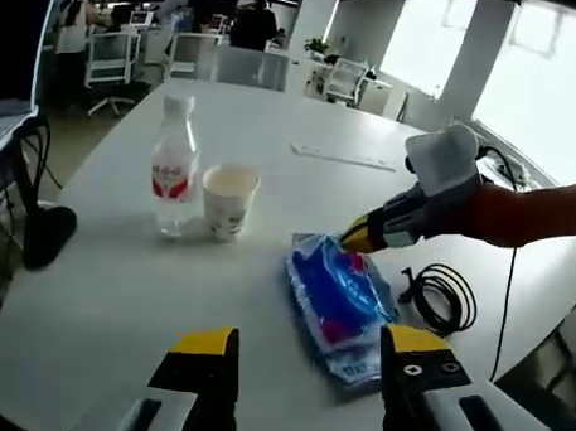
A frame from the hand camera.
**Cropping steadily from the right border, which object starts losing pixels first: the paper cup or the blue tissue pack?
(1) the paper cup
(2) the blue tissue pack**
2

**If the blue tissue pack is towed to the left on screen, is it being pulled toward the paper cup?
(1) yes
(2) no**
1

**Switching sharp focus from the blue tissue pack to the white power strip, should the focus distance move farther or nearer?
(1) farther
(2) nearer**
1

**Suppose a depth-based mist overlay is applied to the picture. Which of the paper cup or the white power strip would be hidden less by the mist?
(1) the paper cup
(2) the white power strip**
1

